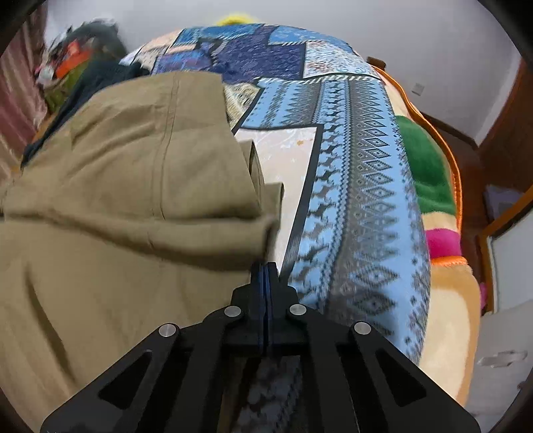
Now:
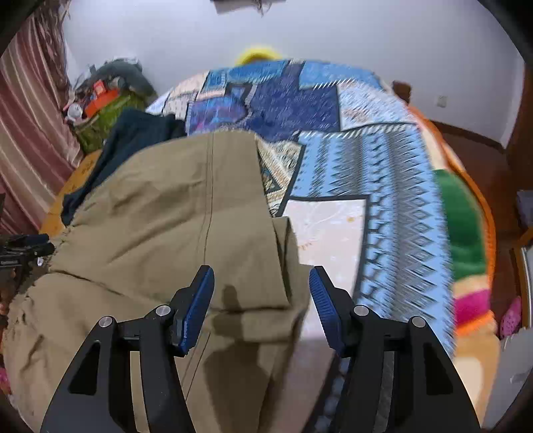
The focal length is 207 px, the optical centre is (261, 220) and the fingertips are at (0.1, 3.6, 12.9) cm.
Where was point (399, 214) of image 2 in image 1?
[353, 139]
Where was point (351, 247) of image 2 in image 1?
[300, 167]
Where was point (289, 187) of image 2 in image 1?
[242, 119]
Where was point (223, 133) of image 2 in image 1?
[189, 72]
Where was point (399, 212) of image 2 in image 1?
[353, 137]
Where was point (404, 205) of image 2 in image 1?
[359, 133]
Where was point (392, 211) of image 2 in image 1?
[345, 136]
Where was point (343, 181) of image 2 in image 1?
[296, 114]
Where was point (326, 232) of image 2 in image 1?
[274, 155]
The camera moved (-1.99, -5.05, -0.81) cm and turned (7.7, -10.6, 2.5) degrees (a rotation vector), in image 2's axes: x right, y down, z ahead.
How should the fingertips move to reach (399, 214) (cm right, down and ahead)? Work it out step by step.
Match in image 1: (353, 139)
Lens distortion: too large to triangulate
Depth by eye: about 16.7 cm
Right of the camera: about 13.4 cm
Down from the camera: about -0.6 cm
Offset = (right, down, depth) - fingertips = (13.4, -0.6, 16.7) - (0.1, 3.6, 12.9) = (13.3, -4.2, 3.8) cm
Between the fingers? no
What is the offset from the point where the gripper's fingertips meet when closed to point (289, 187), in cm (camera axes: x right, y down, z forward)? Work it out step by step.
Match in image 1: (242, 119)
Lens distortion: too large to triangulate
Depth by eye: about 25.7 cm
Right of the camera: about 3.6 cm
Down from the camera: about -4.2 cm
Offset = (right, down, depth) - fingertips = (3.6, -4.2, 25.7) - (0.1, 3.6, 12.9) = (3.5, -7.8, 12.8) cm
Between the fingers? no
